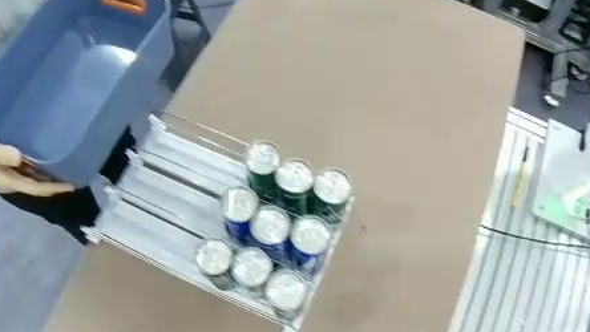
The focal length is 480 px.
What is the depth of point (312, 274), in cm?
70.9
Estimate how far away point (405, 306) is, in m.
0.716
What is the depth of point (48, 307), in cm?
161.5
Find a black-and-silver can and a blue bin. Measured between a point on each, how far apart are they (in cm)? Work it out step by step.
Black-and-silver can: pixel (215, 255), depth ≈ 62.6 cm
Blue bin: pixel (59, 97), depth ≈ 62.9 cm
Offset in the image plane ≈ 32.3 cm
Depth offset = 62.9 − 62.6 = 0.3 cm
Straight-line distance = √(offset in the image plane² + depth offset²) = √(32.3² + 0.3²) = 32.3 cm
